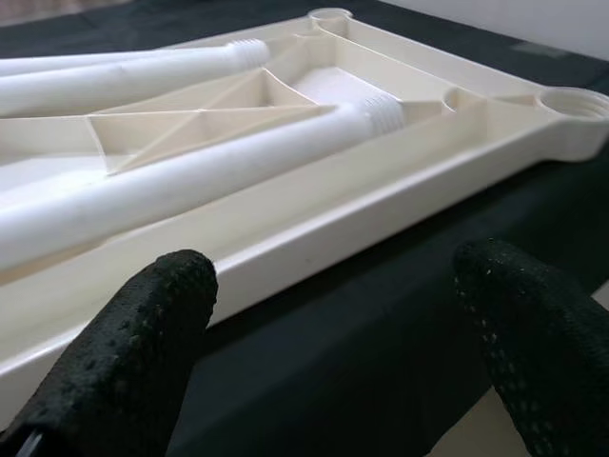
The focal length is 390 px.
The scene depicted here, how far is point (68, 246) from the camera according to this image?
17.3 cm

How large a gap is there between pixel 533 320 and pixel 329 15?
446 millimetres

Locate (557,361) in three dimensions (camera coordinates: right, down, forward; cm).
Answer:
(4.1, 2.2, 6.3)

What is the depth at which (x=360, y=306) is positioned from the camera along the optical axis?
0.611 ft

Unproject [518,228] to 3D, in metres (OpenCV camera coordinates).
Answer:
(0.120, 0.001, 0.218)

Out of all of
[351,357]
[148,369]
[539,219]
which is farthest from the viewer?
[539,219]

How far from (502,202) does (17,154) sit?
34.3 centimetres

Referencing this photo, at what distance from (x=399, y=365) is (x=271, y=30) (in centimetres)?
34.9

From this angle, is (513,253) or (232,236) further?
(232,236)

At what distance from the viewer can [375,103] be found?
0.744 feet

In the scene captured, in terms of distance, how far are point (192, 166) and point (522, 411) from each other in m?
0.17

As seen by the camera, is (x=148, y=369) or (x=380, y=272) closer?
(x=148, y=369)

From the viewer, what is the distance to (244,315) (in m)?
0.18

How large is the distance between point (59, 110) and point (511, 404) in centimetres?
33.9

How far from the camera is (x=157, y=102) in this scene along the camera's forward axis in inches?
11.93

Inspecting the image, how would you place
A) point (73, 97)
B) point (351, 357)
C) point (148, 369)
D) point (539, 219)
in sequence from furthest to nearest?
point (73, 97) > point (539, 219) > point (351, 357) > point (148, 369)

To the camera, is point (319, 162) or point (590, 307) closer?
point (590, 307)

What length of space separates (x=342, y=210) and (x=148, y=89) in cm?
21.9

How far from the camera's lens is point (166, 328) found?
7.0 centimetres

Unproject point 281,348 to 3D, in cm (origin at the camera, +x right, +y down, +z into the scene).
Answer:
(-1.2, 5.5, 17.4)

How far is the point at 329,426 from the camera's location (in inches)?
6.26

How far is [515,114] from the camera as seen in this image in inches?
9.61

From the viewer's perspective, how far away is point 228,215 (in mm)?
197
